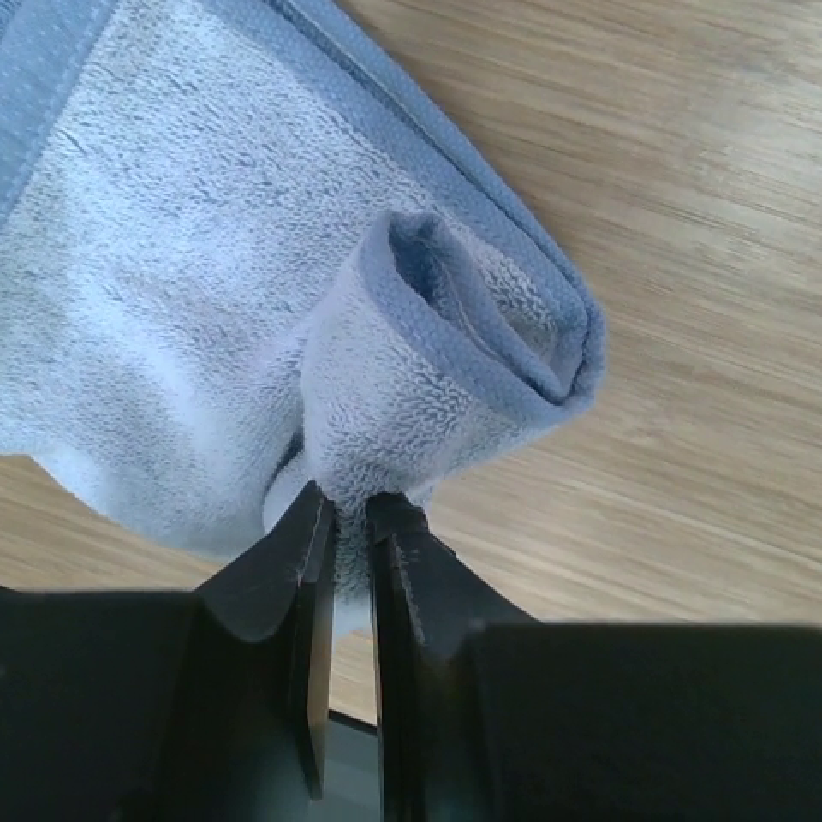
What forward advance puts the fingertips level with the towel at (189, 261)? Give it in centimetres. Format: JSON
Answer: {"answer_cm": 4.4}
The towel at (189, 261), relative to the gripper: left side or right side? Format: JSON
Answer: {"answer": "left"}
